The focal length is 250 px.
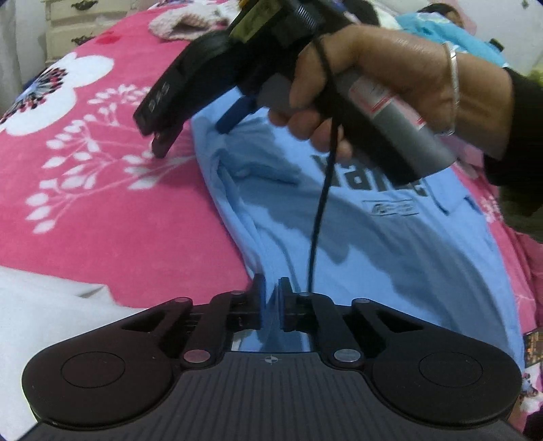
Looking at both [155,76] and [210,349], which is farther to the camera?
[155,76]

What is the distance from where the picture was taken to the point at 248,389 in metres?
0.053

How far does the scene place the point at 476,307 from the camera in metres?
0.229

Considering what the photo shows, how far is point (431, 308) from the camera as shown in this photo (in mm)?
213

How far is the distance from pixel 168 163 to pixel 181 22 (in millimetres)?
349

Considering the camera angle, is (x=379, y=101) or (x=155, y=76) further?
(x=155, y=76)

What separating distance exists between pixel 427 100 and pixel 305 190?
0.146 m

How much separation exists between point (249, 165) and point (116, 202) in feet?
0.394

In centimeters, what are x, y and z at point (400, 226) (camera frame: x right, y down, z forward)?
(14.3, 0.2, 25.9)

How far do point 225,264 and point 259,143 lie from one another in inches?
5.37

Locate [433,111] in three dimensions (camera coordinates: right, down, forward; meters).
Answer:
(0.094, -0.066, 0.116)

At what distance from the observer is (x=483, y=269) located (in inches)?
10.49

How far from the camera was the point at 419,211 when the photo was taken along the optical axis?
0.899 ft

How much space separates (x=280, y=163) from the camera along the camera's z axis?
0.801 feet

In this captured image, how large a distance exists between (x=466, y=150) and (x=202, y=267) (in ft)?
1.832

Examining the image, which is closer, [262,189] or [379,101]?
[379,101]

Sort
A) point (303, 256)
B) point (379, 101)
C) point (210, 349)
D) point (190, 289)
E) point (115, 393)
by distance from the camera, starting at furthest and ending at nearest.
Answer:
1. point (303, 256)
2. point (190, 289)
3. point (379, 101)
4. point (210, 349)
5. point (115, 393)

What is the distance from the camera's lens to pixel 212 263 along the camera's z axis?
0.569 ft

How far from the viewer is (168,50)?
0.320 meters

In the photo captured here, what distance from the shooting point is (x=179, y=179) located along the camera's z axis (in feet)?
0.654

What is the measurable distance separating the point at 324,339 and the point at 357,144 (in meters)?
0.112

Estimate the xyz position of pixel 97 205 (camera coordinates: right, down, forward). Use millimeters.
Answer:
(-133, -15, 161)

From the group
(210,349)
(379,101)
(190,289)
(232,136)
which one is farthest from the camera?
(232,136)
